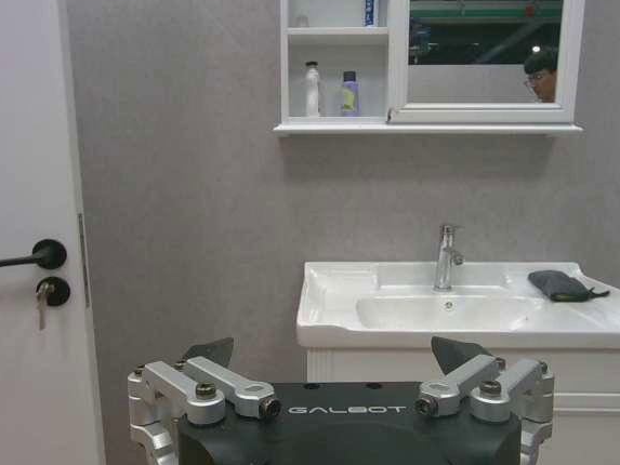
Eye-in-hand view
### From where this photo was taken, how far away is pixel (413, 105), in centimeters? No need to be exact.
From the viewpoint of this photo, pixel (413, 105) is 110 cm away.

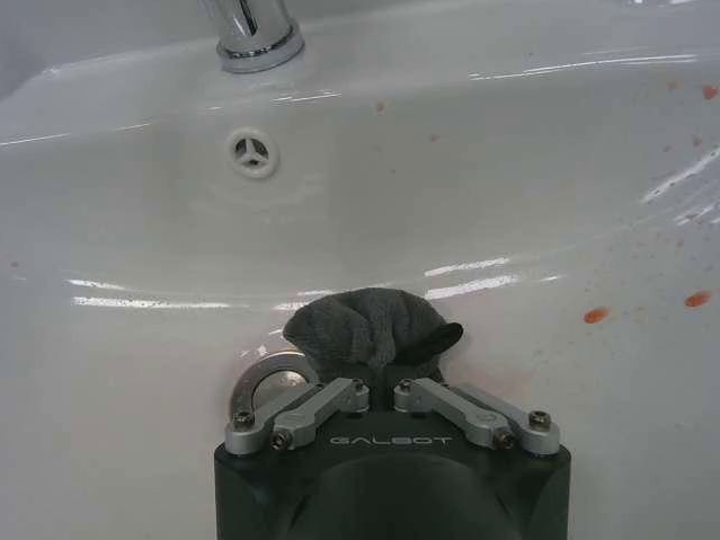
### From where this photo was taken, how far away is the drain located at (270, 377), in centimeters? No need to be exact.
From the viewpoint of this photo, the drain located at (270, 377) is 26 cm away.

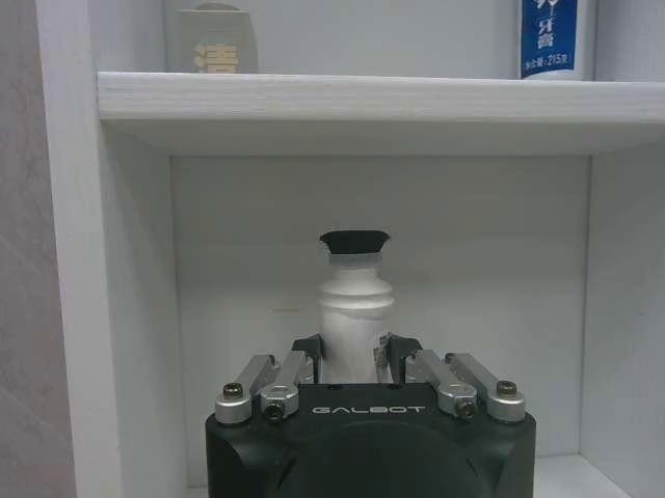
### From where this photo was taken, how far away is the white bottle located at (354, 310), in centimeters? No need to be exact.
From the viewpoint of this photo, the white bottle located at (354, 310) is 20 cm away.

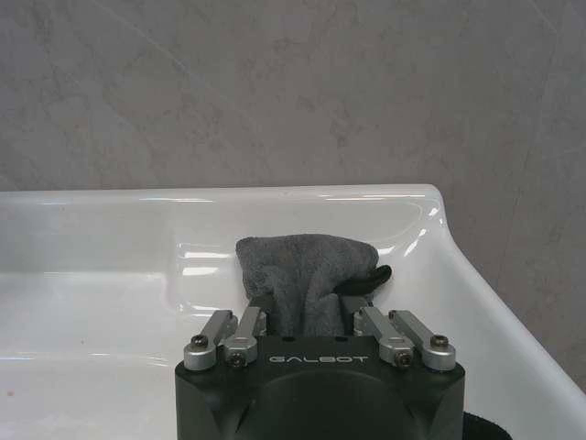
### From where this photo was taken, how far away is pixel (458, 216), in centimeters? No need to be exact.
From the viewpoint of this photo, pixel (458, 216) is 32 cm away.

